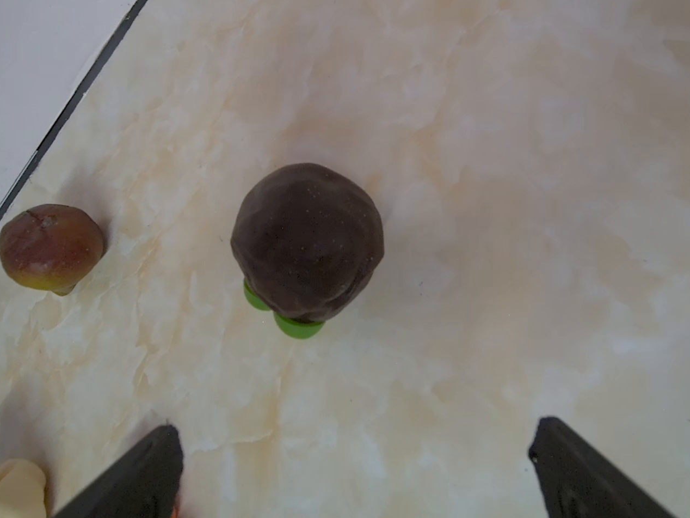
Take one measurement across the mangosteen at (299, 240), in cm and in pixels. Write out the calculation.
Actual size ≈ 5.7 cm
Edges: (248, 192), (357, 294)
Apparent size = √((357 - 248)² + (294 - 192)²) = 149 px
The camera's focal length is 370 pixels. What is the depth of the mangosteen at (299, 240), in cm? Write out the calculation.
Distance from the camera = focal length × actual size / apparent size = 370 × 5.7 / 149 = 14.2 cm
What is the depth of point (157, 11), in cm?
26.0
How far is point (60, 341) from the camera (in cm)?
25.8
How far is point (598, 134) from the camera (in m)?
0.15
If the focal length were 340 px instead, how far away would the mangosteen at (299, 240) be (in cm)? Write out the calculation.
Distance from the camera = focal length × actual size / apparent size = 340 × 5.7 / 149 = 13.0 cm
